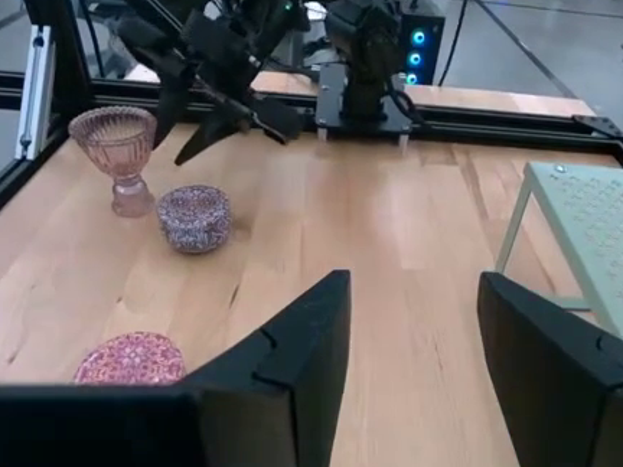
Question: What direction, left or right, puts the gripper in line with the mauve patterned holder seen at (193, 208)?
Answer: Left.

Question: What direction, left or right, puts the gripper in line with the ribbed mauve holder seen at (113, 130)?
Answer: Left.

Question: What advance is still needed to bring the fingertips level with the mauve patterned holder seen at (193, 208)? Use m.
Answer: 0.289 m.

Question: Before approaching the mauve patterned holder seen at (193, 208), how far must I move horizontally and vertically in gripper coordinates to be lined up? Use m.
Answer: Left 0.171 m and down 0.085 m.

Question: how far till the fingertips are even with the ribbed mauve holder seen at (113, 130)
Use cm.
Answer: 32.6 cm.

